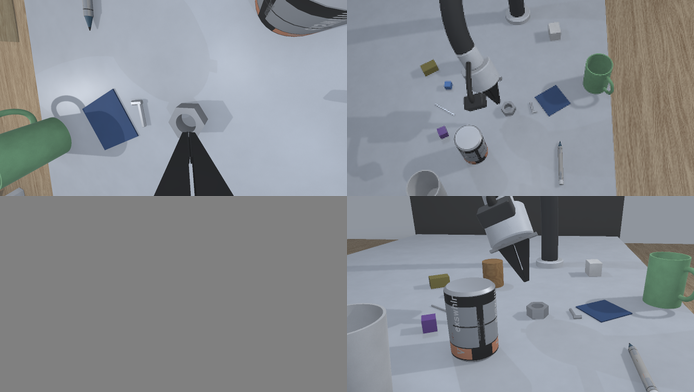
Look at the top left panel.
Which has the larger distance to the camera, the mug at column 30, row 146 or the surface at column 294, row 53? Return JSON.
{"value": "mug at column 30, row 146"}
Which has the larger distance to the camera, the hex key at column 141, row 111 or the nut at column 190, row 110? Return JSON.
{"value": "hex key"}
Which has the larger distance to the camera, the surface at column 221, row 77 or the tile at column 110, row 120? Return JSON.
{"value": "tile at column 110, row 120"}
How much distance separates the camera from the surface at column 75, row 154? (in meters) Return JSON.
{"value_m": 0.325}
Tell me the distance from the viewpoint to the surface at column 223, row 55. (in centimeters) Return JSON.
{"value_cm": 18.1}
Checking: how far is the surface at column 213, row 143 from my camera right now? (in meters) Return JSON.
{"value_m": 0.210}
